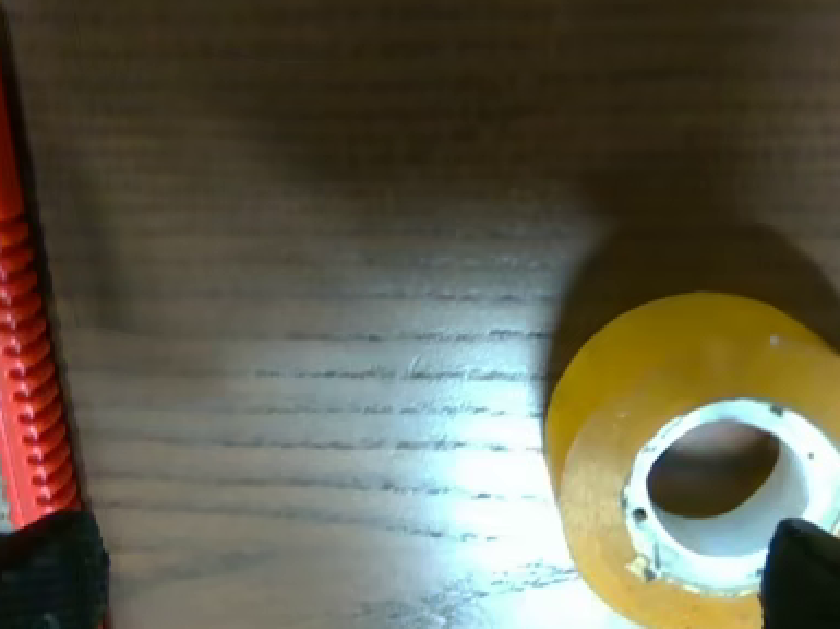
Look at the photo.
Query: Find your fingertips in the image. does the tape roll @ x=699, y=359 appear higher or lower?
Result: Higher
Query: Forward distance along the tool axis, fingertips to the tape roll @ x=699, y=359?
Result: Approx. 1.6 cm
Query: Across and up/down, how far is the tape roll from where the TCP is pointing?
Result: Right by 3.9 cm and up by 2.1 cm
